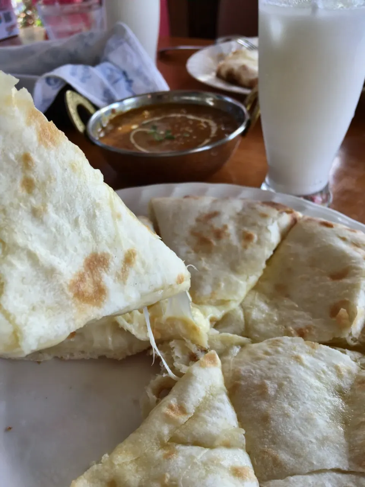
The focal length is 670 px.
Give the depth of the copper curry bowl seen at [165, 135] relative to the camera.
625 mm.
